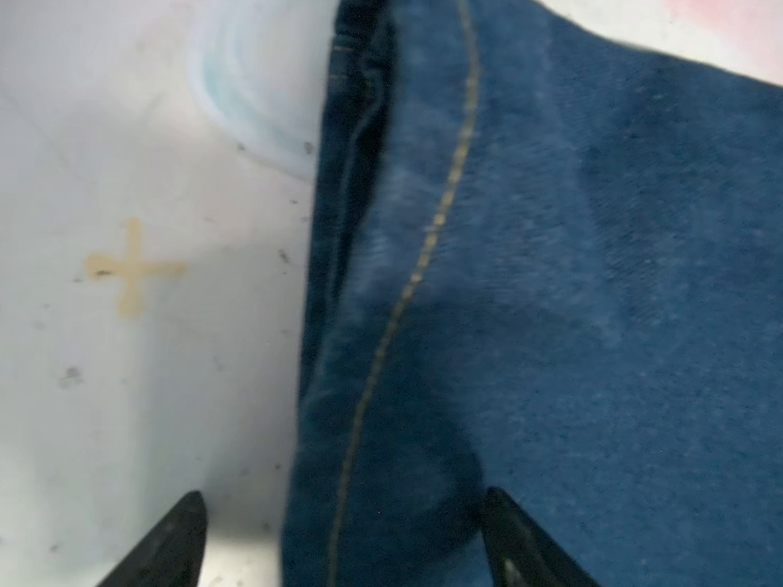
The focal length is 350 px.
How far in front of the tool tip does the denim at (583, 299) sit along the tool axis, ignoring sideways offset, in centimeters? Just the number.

2

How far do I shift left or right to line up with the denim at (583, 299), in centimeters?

6 to the right

